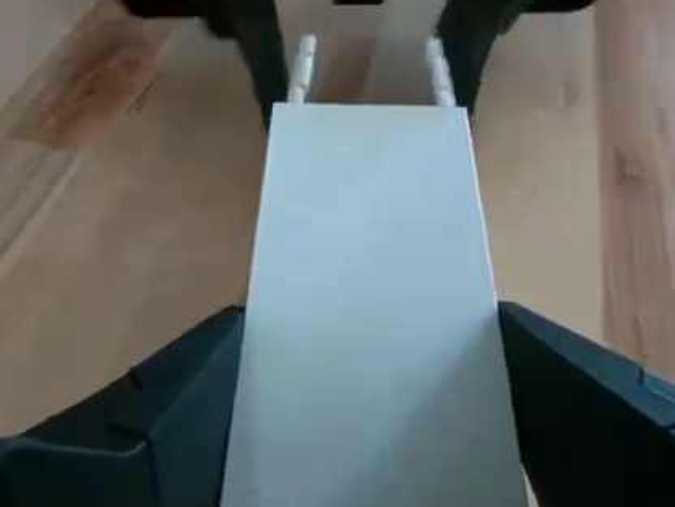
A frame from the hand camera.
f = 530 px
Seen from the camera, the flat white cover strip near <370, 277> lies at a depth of 10 cm.
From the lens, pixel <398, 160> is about 11 cm away.
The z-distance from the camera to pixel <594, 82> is 22 cm.
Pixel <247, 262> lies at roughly 18 cm from the camera.
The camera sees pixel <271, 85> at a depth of 16 cm.
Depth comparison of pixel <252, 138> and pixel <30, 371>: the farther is pixel <252, 138>.
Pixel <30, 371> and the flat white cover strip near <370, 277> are 12 cm apart.
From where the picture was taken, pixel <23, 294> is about 17 cm away.
